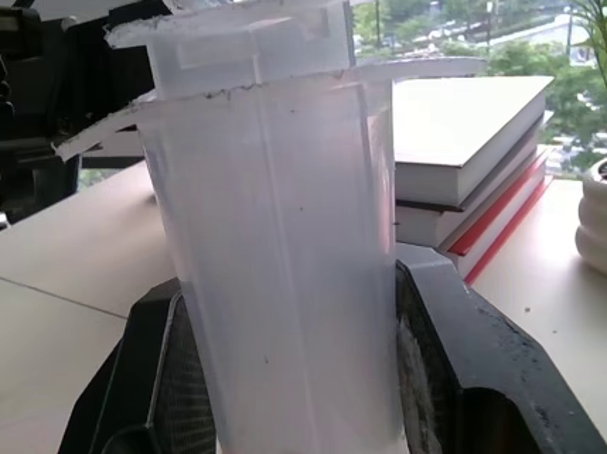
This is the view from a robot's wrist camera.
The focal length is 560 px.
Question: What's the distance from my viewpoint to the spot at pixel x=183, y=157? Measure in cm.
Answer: 7.3 cm

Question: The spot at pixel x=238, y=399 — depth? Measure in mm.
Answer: 83 mm

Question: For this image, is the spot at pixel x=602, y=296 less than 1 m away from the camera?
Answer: yep

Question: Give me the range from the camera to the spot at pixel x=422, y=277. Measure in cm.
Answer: 8.0 cm

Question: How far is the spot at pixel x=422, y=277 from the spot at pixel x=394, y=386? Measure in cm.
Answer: 1.9 cm

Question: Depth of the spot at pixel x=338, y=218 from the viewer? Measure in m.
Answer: 0.077 m

